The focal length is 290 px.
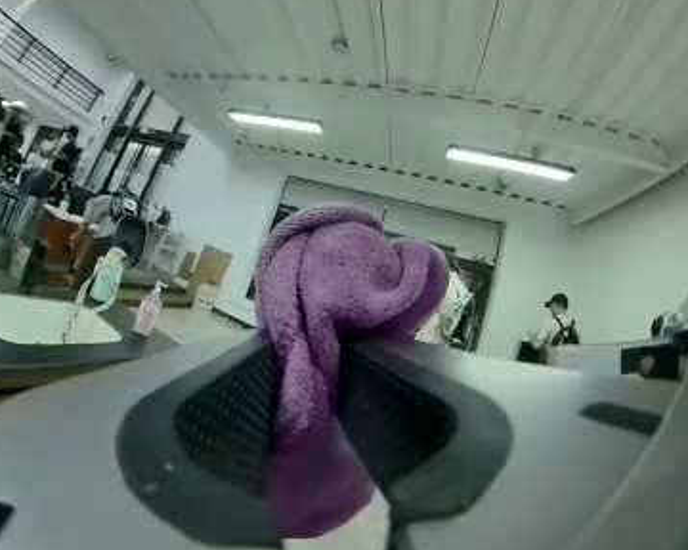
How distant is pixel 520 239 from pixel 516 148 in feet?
5.46

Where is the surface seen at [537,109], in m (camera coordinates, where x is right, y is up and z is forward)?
(1.666, 1.224, 1.948)

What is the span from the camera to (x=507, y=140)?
2531 mm

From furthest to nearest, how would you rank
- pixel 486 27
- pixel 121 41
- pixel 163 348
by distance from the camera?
pixel 121 41 > pixel 486 27 > pixel 163 348

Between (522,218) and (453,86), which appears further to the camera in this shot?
(522,218)

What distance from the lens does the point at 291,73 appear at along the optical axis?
2272 millimetres

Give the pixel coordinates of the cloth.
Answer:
[343, 274]

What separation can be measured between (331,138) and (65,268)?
3548 millimetres

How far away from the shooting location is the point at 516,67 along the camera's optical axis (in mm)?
1588

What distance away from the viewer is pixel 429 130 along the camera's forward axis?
2.74 meters

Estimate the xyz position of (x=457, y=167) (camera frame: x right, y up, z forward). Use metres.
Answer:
(1.465, 1.276, 3.402)

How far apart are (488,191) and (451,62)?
257.4 cm

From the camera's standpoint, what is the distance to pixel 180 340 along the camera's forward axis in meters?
2.93

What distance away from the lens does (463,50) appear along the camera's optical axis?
157.4 cm

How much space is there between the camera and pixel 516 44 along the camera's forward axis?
139.1cm

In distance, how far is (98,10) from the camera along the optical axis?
4.521 feet

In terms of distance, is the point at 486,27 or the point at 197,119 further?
the point at 197,119

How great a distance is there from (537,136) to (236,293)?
436.5cm
